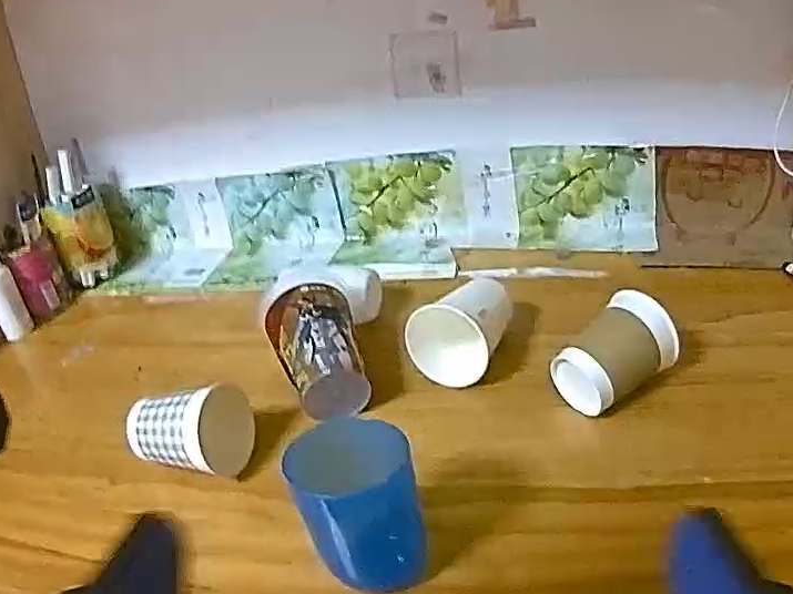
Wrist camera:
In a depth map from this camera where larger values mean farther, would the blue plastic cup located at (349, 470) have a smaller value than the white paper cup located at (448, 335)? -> yes
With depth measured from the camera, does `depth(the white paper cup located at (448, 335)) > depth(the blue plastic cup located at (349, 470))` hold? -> yes
